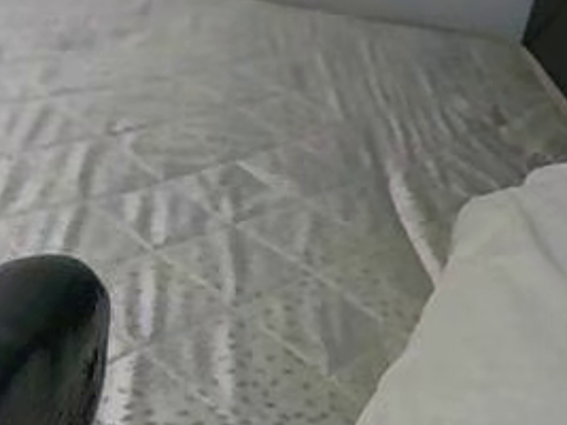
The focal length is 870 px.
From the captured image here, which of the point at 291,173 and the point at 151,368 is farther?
the point at 291,173

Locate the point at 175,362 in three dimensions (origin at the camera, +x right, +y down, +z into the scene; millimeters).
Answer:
(-76, 107, 615)

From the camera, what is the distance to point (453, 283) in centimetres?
58.1

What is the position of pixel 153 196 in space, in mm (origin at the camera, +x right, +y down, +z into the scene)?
(-117, -13, 798)

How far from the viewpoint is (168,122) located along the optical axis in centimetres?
92.8

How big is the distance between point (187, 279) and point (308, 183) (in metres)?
0.221

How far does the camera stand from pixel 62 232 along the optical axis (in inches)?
28.34

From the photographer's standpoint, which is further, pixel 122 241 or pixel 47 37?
pixel 47 37

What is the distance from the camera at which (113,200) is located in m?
0.777

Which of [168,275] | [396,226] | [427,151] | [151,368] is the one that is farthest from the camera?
[427,151]

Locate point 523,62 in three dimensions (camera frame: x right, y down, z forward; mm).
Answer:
(365, -225, 1303)

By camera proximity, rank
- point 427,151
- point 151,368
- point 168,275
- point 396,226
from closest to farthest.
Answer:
point 151,368 → point 168,275 → point 396,226 → point 427,151

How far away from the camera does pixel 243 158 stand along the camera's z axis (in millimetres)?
897

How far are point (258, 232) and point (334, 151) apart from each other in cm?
20.2

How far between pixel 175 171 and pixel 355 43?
486 mm

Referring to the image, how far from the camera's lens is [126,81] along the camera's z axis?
39.09 inches

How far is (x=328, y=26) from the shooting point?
1.273 meters

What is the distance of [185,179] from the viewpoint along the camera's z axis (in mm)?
836

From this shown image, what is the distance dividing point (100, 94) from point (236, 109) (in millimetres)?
149

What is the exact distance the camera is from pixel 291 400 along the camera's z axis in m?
0.605

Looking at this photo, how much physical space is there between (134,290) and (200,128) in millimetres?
299

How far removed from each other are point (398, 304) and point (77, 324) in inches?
25.82

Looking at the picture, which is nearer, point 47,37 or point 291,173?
point 291,173
